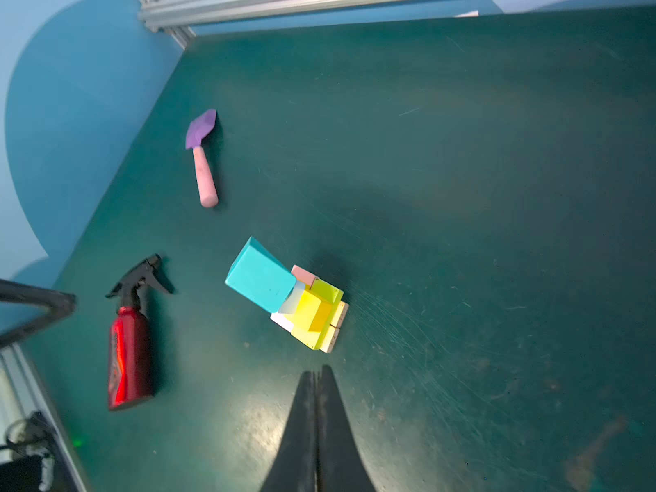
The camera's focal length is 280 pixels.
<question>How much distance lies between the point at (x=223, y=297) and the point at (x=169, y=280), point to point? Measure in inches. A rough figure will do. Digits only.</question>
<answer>5</answer>
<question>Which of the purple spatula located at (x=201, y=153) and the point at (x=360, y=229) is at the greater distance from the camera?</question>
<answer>purple spatula located at (x=201, y=153)</answer>
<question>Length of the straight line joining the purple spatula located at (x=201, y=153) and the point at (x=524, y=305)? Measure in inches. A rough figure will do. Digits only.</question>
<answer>18</answer>
